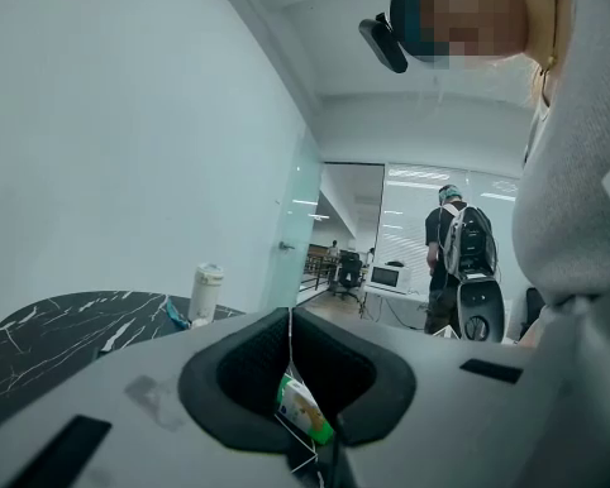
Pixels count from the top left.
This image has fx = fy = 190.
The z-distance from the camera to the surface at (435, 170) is 2.086 meters.
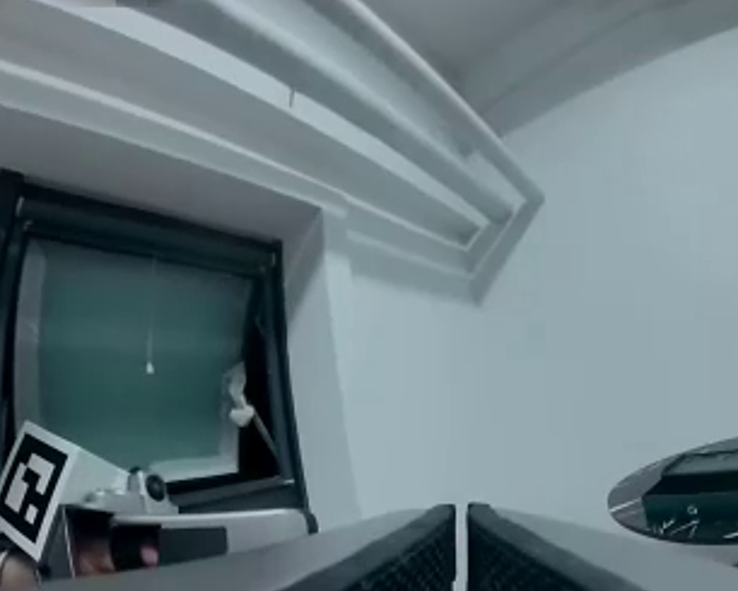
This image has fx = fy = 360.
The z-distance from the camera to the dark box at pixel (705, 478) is 0.487 meters.
